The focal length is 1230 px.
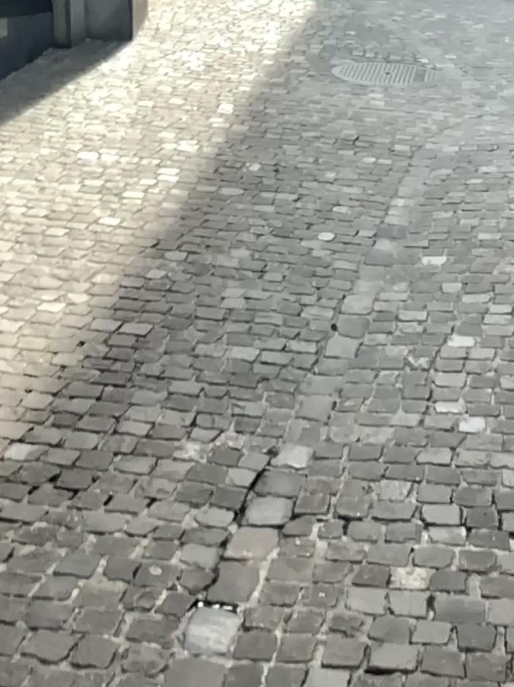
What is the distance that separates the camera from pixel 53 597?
8.75 ft

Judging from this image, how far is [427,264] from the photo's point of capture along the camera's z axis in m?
4.62

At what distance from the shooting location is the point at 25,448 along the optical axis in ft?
10.9

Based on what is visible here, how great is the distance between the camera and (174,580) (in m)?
2.74

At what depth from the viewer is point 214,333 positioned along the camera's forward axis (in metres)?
4.07

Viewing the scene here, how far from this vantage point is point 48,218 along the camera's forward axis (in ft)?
16.9

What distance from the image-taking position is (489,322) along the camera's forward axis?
13.5 ft

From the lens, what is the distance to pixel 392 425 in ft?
11.3

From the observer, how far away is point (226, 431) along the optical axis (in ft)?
11.3

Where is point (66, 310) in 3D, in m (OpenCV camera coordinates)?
(-0.65, -0.11, 4.25)
